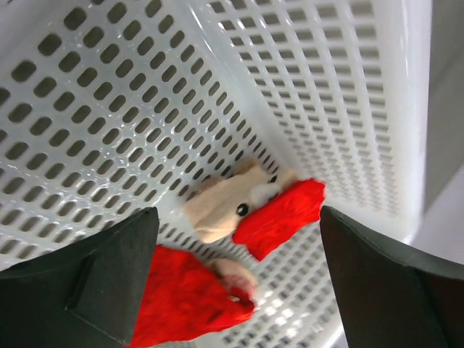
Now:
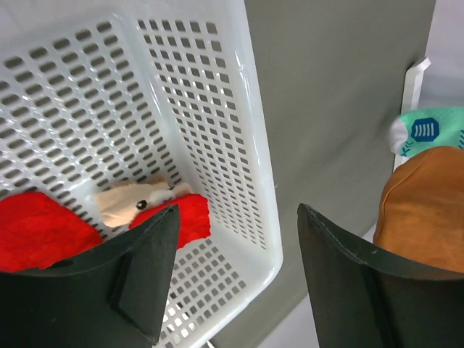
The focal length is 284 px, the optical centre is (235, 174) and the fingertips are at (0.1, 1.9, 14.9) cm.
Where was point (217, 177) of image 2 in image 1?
[325, 143]
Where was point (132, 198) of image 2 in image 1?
[228, 203]
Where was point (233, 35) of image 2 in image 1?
out of view
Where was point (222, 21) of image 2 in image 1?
out of view
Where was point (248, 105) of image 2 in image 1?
[402, 17]
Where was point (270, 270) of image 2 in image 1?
[405, 237]
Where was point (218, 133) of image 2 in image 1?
[331, 85]
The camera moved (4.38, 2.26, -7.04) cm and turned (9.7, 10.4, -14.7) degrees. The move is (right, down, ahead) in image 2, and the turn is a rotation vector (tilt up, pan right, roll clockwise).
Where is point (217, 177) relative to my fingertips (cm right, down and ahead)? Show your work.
Match in image 1: (325, 143)
Lens distortion: small
With the camera's turn undone = (325, 143) rotated by (-9.7, -10.4, 14.7) degrees = (270, 208)
Shift in x = 270 - 217 = 53 px
Pixels from centre = 270 - 235 = 35 px
Depth = (focal length × move right - pixels from centre × move ahead) / shift = (284 × 4.38 - 35 × (-7.04)) / 53 = (1243.92 - (-246.4)) / 53 = 1490.32 / 53 = 28.1 cm
Right of the camera = (x - centre x) × depth / focal length = (217 - 235) × 28.1 / 284 = -1.8 cm
Down from the camera = (y - centre y) × depth / focal length = (177 - 174) × 28.1 / 284 = 0.3 cm
From the fingertips = (right, down, depth) - fingertips = (-1.8, 0.3, 28.1) - (0.1, 1.9, 14.9) = (-1.9, -1.6, 13.2) cm
Would the fingertips close on that exact spot? no
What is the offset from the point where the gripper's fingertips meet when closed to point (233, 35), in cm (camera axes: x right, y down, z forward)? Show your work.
Match in image 1: out of view, so can't triangulate
Estimated depth ≈ 15.2 cm
Right of the camera = (x - centre x) × depth / focal length = (233 - 235) × 15.2 / 284 = -0.1 cm
Down from the camera = (y - centre y) × depth / focal length = (35 - 174) × 15.2 / 284 = -7.4 cm
From the fingertips = (right, down, depth) - fingertips = (-0.1, -7.4, 15.2) - (0.1, 1.9, 14.9) = (-0.2, -9.3, 0.3) cm
Would the fingertips close on that exact spot? no
